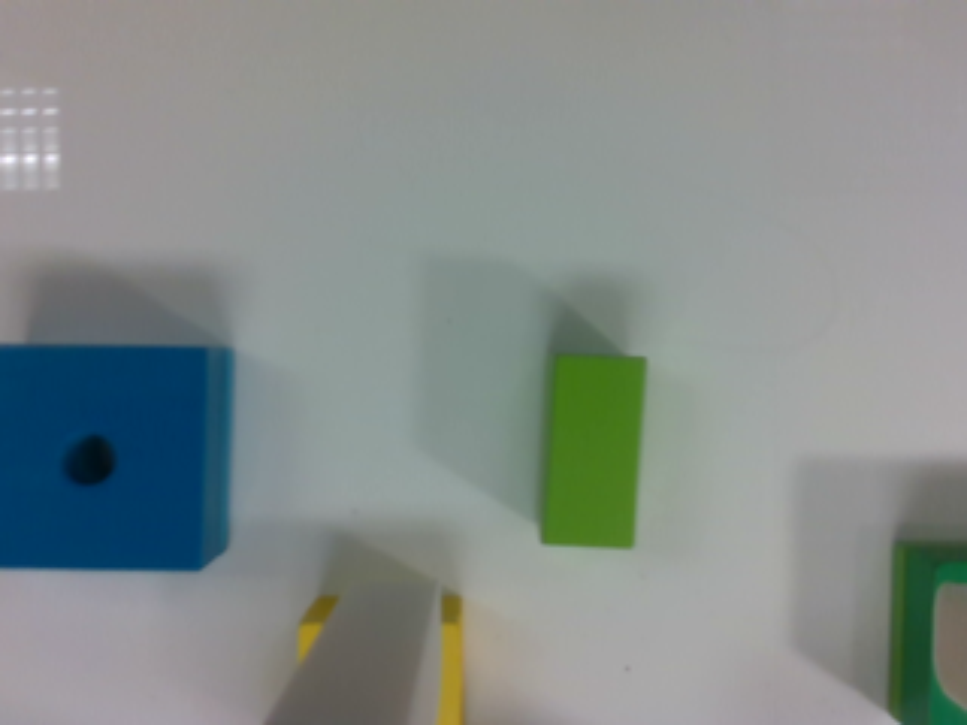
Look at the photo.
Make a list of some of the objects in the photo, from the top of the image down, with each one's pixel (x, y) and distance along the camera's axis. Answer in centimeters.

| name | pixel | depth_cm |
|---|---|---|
| green rectangular block | [596, 418] | 28.6 |
| blue block with hole | [113, 457] | 31.0 |
| yellow block | [451, 608] | 30.4 |
| green rectangular block | [917, 696] | 29.6 |

